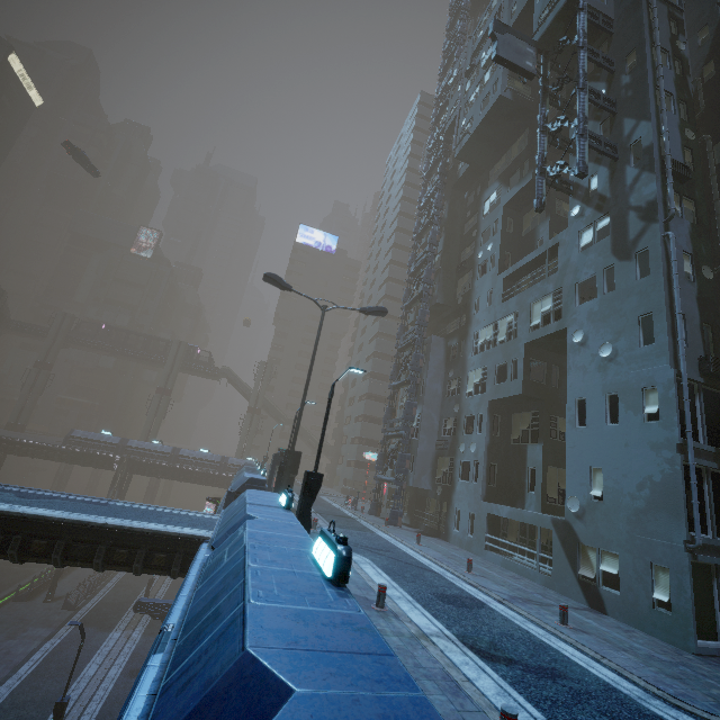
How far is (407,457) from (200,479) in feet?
102

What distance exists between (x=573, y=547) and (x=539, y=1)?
105 ft

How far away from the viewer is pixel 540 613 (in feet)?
38.0

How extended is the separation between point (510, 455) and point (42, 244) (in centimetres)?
10341

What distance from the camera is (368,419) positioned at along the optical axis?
49375 millimetres

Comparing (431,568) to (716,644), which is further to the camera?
(431,568)

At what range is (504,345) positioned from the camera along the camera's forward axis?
73.9 ft

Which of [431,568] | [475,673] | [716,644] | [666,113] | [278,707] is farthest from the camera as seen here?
[666,113]

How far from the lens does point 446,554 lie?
18.8 metres

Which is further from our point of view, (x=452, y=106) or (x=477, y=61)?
(x=452, y=106)

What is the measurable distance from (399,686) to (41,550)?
637 inches

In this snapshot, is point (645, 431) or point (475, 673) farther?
point (645, 431)

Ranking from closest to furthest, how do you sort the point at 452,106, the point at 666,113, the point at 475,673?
1. the point at 475,673
2. the point at 666,113
3. the point at 452,106

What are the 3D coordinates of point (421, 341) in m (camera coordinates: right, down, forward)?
(5.06, -1.53, 29.69)

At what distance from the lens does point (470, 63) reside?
3186 cm

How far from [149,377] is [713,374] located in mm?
79835

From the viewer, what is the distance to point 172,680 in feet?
10.1

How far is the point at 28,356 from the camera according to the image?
66500 mm

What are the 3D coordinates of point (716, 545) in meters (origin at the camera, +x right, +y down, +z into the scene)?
(11.38, 5.92, 11.51)

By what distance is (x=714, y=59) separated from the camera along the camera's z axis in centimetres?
2053

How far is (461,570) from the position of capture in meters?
15.6

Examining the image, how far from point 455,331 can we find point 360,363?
28.3 meters

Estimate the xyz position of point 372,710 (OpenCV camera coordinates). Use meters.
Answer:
(0.08, 2.12, 2.18)
